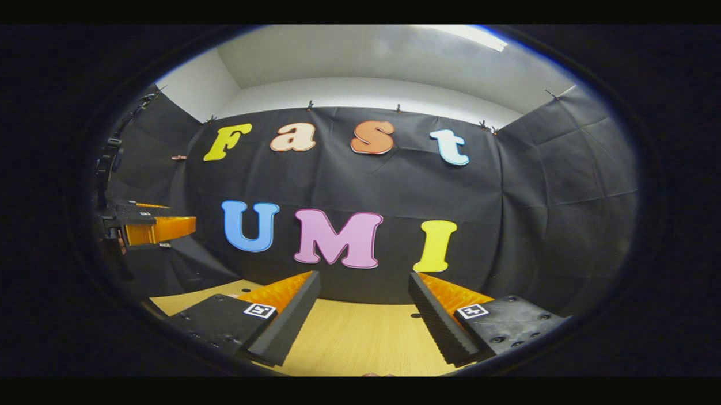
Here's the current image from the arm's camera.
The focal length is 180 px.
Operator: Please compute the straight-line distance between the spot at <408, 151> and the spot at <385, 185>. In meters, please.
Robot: Around 0.206 meters, point to point.
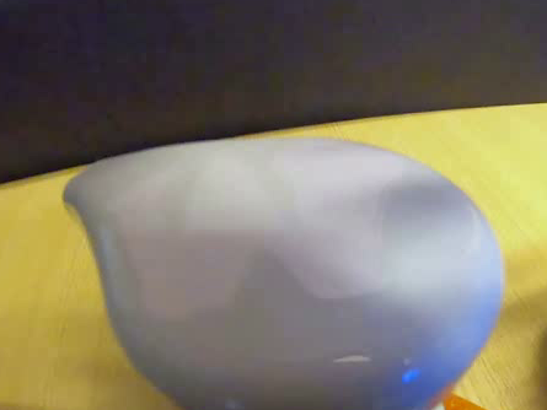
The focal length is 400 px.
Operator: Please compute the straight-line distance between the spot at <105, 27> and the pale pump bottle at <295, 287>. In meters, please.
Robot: Around 0.379 meters, point to point.
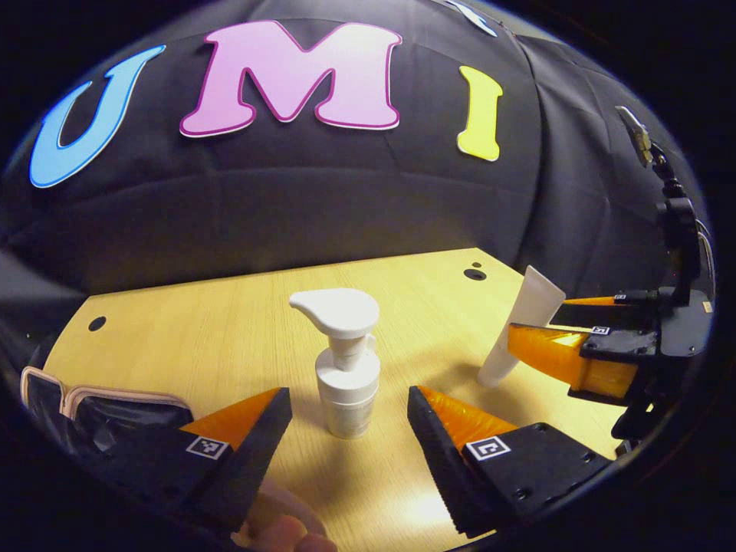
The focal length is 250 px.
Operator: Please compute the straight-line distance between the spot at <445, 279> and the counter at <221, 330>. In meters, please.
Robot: Around 0.452 meters, point to point.
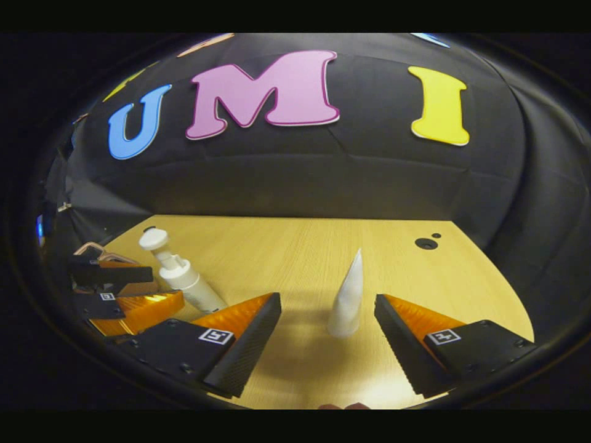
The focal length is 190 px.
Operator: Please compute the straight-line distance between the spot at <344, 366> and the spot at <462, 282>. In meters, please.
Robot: Around 0.254 meters, point to point.
